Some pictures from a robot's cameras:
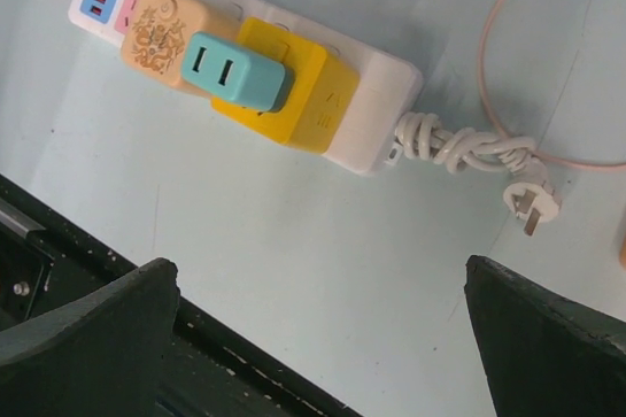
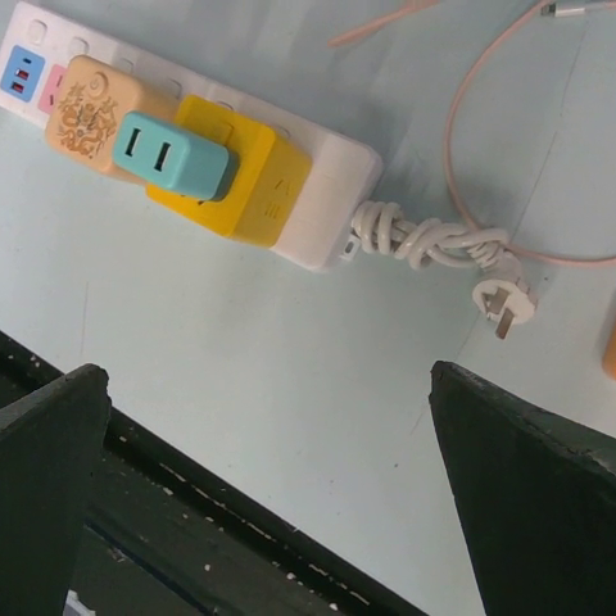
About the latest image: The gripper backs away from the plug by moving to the left.
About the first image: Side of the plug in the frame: right.
